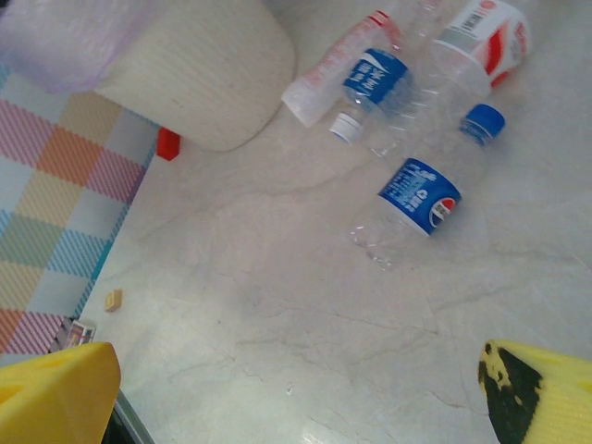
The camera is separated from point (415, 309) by 31.4 cm.
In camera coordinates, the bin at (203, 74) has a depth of 43.0 cm.
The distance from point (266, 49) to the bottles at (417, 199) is 31.2 cm.
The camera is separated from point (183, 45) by 39.7 cm.
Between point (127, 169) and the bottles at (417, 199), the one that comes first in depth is the bottles at (417, 199).
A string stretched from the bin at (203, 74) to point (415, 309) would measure 34.9 cm.
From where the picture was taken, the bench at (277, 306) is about 41.0 cm away.
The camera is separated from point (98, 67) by 37.9 cm.
